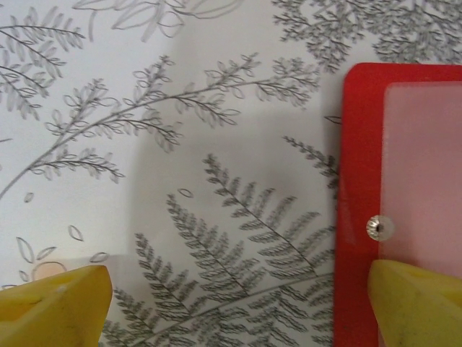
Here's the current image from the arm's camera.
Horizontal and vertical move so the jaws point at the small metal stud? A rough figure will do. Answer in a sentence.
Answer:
In its own frame, the gripper should go toward the small metal stud by 2 inches to the right and 1 inch up.
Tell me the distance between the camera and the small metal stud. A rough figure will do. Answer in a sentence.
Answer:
From where the picture was taken, the small metal stud is about 4 inches away.
